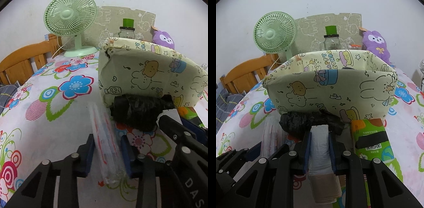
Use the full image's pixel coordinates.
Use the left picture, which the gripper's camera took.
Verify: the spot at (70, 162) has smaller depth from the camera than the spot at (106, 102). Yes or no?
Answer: Yes
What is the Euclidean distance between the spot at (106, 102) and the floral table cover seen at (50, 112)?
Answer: 10.5 cm
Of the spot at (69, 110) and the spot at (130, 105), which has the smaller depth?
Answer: The spot at (130, 105)
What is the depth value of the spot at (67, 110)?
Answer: 16.4 cm
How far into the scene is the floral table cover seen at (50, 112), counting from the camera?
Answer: 16.1 cm
